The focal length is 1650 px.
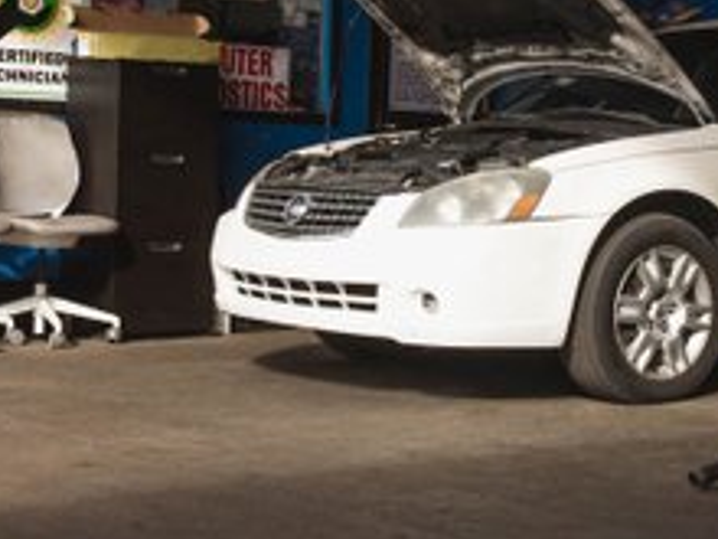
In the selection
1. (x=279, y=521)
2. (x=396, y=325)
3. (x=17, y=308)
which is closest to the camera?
(x=279, y=521)

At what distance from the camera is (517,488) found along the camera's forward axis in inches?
189

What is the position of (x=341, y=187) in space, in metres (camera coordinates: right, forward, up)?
(-0.07, 6.66, 0.33)

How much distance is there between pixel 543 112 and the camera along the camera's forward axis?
24.7 feet

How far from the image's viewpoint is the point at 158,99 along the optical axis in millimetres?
8494

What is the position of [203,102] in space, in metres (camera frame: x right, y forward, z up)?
(-0.80, 8.64, 0.87)

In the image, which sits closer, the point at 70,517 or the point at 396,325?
the point at 70,517

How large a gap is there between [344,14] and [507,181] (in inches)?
159

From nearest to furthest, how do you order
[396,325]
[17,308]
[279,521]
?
[279,521] → [396,325] → [17,308]

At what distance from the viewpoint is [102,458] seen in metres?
5.21

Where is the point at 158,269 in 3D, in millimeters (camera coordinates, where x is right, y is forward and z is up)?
(-1016, 8542, 4)

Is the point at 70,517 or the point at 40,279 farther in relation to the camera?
the point at 40,279

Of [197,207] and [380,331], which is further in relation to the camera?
[197,207]

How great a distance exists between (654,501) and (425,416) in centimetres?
159

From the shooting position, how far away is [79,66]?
341 inches

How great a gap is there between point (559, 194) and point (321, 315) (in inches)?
41.3

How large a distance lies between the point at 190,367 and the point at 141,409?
4.08 ft

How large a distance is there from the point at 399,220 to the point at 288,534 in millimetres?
2261

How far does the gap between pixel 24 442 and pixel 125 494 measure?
93 centimetres

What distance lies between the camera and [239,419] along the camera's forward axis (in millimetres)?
5994

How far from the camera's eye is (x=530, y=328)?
624 cm

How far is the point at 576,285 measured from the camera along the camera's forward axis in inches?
249

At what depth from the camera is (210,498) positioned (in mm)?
4608
